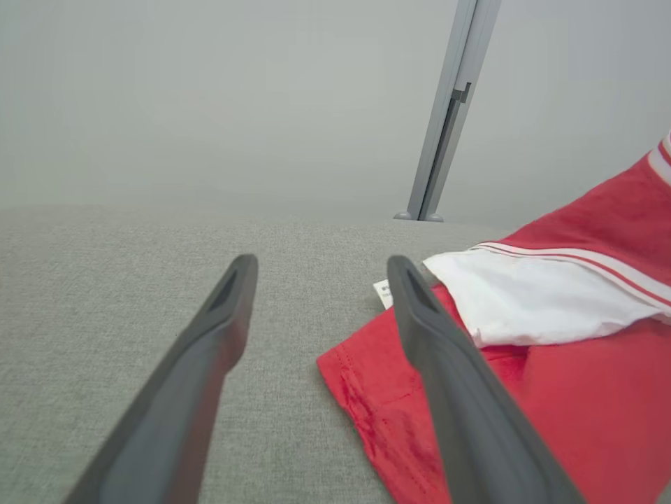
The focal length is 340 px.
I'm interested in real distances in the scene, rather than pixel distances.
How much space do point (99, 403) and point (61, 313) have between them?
0.089m

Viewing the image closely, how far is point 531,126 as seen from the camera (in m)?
0.649

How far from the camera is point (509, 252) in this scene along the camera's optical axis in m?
0.274

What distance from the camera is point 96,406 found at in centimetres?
17.6

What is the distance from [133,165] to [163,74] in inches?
7.42

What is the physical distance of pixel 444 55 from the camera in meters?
0.577

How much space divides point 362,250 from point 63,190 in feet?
2.238

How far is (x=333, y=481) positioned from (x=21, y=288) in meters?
0.262

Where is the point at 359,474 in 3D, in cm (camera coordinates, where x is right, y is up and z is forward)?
(1.1, -10.6, 16.3)

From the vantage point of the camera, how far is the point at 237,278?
0.089 meters

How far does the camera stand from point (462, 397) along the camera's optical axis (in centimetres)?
6.5

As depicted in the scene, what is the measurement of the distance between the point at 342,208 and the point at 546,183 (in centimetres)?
43.9

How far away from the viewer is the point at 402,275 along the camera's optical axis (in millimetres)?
94

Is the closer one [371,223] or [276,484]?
[276,484]

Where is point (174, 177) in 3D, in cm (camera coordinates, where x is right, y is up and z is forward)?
(-32.2, 14.9, 66.9)

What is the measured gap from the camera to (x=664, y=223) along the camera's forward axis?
0.687ft

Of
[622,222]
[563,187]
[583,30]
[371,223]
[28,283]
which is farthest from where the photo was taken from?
[563,187]

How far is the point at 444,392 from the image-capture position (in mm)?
68

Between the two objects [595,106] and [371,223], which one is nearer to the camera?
[371,223]

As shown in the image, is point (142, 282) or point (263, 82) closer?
point (142, 282)

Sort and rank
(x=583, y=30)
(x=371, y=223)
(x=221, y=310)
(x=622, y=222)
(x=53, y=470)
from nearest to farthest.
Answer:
(x=221, y=310), (x=53, y=470), (x=622, y=222), (x=371, y=223), (x=583, y=30)

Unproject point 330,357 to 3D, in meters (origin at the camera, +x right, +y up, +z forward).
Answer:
(-0.003, -0.063, 0.207)

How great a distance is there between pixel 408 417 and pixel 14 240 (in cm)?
37.5
